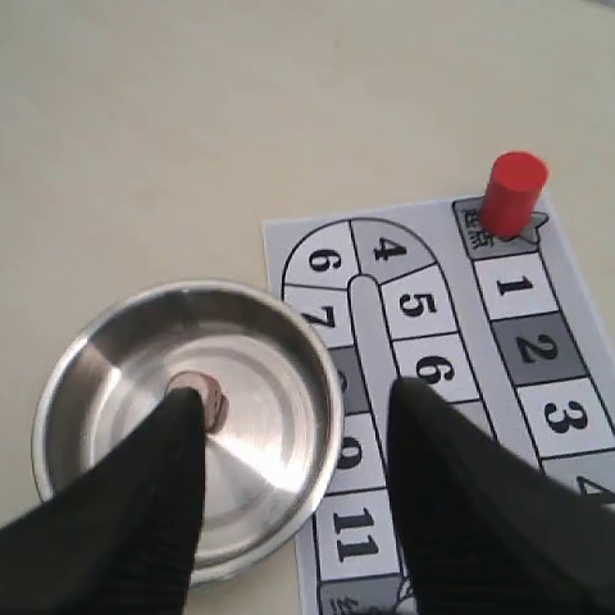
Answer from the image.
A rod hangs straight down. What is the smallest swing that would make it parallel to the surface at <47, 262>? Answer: 90°
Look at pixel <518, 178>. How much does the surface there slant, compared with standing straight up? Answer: 88°
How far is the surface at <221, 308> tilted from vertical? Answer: 9°
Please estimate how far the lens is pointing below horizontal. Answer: 62°
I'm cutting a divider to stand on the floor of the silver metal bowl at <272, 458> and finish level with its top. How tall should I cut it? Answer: 0.042 meters
